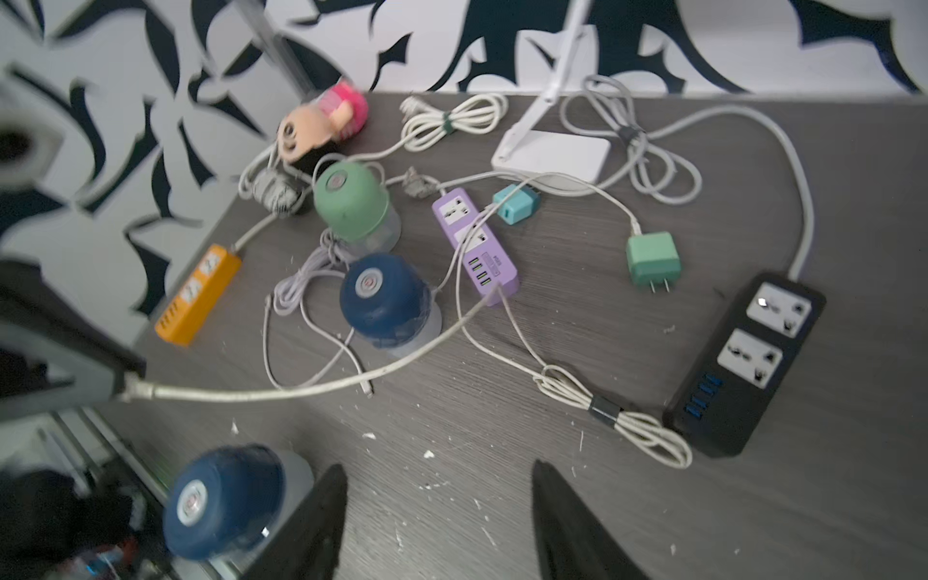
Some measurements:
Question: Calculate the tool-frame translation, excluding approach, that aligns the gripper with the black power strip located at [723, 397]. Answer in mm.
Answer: Right: 220 mm, down: 99 mm

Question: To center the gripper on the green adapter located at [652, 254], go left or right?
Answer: Right

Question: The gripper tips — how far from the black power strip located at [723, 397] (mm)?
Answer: About 278 mm

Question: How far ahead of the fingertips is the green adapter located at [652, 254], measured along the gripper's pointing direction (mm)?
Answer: About 250 mm

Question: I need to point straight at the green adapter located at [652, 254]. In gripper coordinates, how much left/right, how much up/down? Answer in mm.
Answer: Right: 206 mm, down: 27 mm

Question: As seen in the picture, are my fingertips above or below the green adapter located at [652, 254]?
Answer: Below

